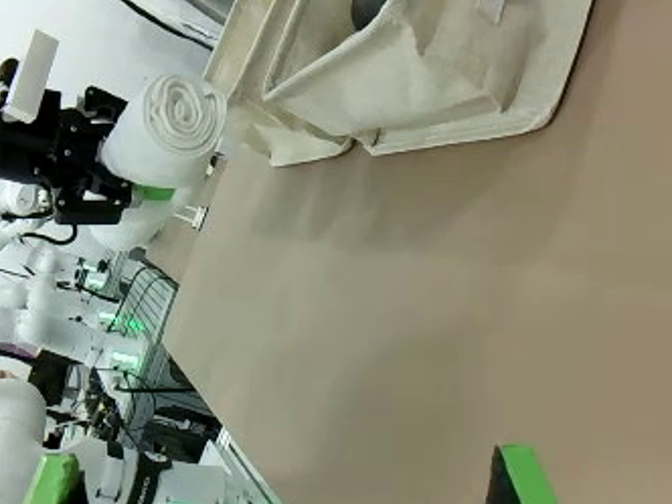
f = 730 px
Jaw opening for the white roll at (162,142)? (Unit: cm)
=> 8.0 cm
